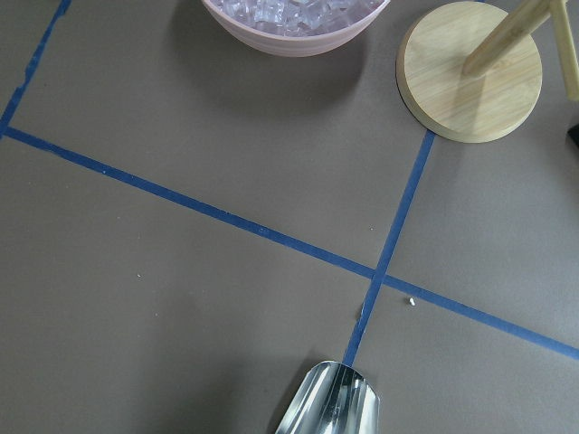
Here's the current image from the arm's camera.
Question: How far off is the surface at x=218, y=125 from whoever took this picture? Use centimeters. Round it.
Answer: 42 cm

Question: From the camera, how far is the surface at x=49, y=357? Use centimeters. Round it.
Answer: 39 cm

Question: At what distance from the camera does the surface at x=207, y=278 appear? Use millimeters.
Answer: 400 mm

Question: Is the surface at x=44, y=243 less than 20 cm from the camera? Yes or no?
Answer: No

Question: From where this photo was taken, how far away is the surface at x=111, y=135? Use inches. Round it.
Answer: 16 in

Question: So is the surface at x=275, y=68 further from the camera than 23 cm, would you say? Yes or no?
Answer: Yes

